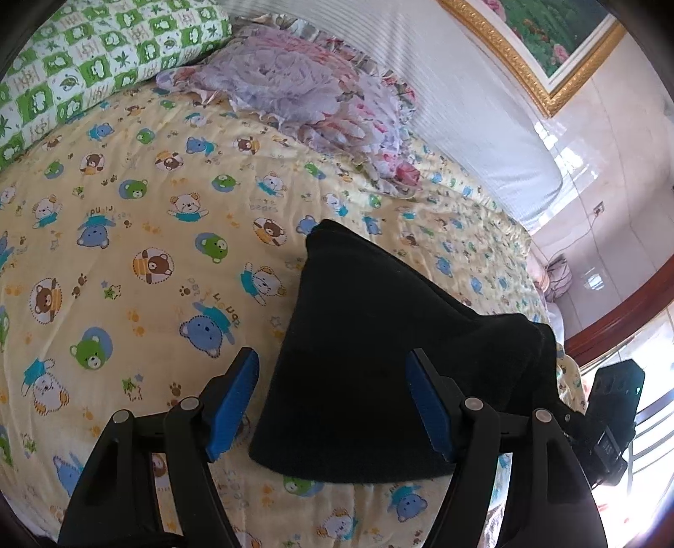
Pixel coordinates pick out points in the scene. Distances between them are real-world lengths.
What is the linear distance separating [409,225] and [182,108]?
34.9 cm

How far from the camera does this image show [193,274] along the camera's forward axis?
0.529 feet

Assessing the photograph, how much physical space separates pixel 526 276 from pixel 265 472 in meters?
0.780

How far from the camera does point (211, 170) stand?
0.216m

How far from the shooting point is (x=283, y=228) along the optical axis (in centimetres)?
22.9

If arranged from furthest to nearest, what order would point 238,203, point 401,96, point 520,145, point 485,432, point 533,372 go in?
point 520,145 > point 401,96 > point 238,203 > point 533,372 > point 485,432

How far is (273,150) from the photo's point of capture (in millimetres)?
274

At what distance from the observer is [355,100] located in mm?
341

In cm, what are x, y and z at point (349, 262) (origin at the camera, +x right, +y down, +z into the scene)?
(1.1, -1.4, 16.5)

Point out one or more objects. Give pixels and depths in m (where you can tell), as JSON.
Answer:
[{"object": "green checked pillow", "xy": [84, 63]}, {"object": "white striped headboard cushion", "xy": [464, 106], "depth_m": 0.464}, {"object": "yellow bear-print bed sheet", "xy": [127, 253], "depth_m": 0.138}, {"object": "floral pillow", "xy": [303, 84], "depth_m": 0.303}]

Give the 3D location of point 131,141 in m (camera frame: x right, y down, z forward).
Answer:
(-0.203, -0.144, 0.176)

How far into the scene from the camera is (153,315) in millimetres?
132

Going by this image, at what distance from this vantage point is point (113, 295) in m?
0.120

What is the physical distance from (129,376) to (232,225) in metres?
0.140

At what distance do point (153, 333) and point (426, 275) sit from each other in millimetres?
286

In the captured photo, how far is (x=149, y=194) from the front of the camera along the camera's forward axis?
16.8 cm

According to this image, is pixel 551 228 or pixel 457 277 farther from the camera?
pixel 551 228

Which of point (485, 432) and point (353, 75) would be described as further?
point (353, 75)
